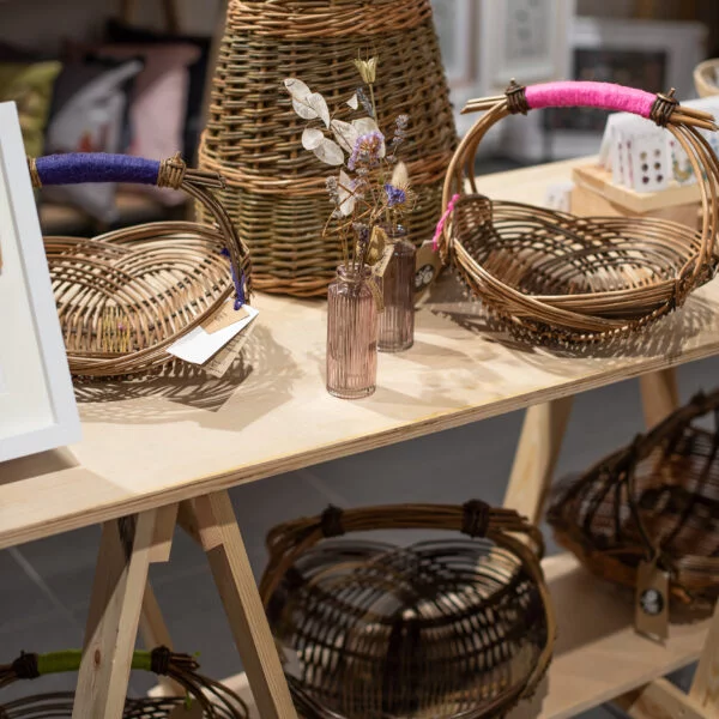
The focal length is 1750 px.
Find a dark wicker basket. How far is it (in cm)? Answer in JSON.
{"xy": [411, 614], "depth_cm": 239.8}
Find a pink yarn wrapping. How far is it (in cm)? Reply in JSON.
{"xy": [591, 97], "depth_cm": 199.9}
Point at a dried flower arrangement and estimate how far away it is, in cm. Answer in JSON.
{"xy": [361, 165], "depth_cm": 179.3}
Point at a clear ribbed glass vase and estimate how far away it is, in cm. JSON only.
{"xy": [351, 334], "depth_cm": 184.4}
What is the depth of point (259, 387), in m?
1.888
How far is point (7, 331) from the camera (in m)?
1.715
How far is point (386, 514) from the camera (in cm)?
236.6
